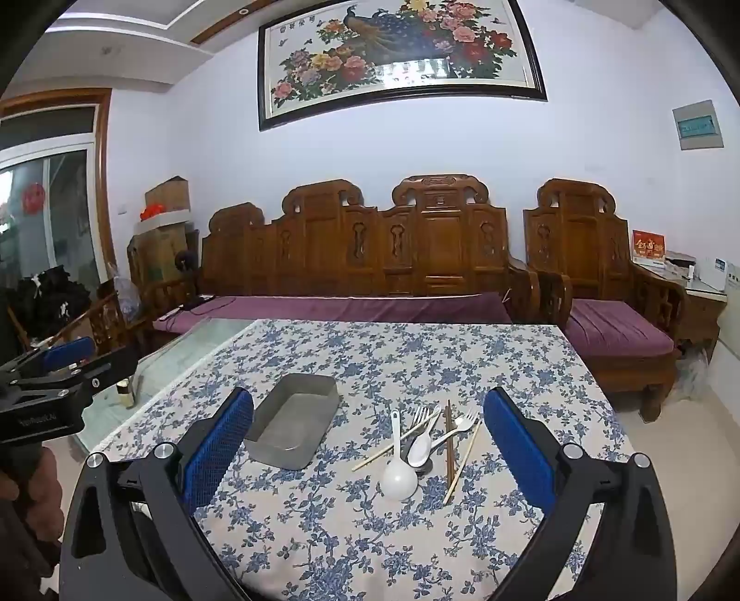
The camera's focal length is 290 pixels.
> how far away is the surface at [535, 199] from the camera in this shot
1.266 meters.
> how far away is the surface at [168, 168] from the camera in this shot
1.871 meters.
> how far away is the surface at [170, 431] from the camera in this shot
0.465 meters.
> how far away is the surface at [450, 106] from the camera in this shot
1.223 meters.
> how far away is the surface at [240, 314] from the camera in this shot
1.488 meters.
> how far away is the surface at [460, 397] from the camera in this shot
0.537 meters.
